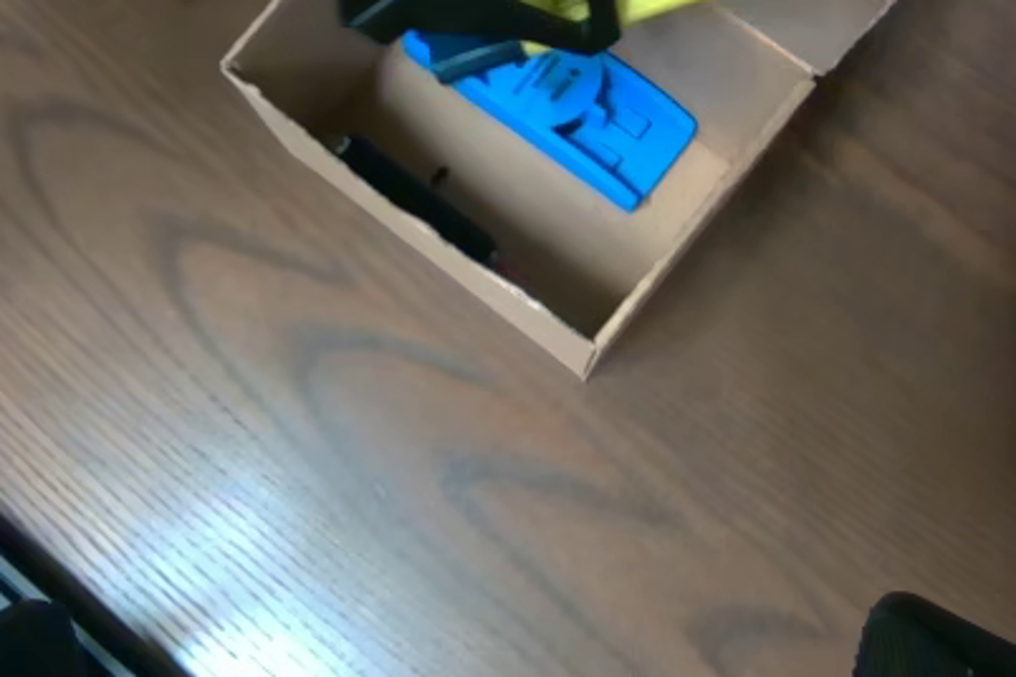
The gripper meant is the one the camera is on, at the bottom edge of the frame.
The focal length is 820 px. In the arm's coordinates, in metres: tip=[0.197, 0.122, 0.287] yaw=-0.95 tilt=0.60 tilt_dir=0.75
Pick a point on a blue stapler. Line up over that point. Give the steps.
Blue stapler: pixel (580, 104)
Going straight down, the gripper lands at: (519, 536)
Gap right in the image ≈ 0.030 m
Gap up in the image ≈ 0.201 m
Image right, in the arm's axes = (cos(yaw), sin(yaw)) = (cos(-0.95), sin(-0.95)) = (0.582, -0.813)
Image up, in the arm's axes = (-sin(yaw), cos(yaw)) = (0.813, 0.582)
Move = gap right × image right + gap up × image up = 0.030 × (0.582, -0.813) + 0.201 × (0.813, 0.582) = (0.181, 0.093) m
Goal = tip + move = (0.197, 0.122) + (0.181, 0.093) = (0.378, 0.215) m
Distance to move = √(0.181² + 0.093²) = 0.203 m
Lined up already (within 0.02 m)? 0.203 ≥ 0.02, so no
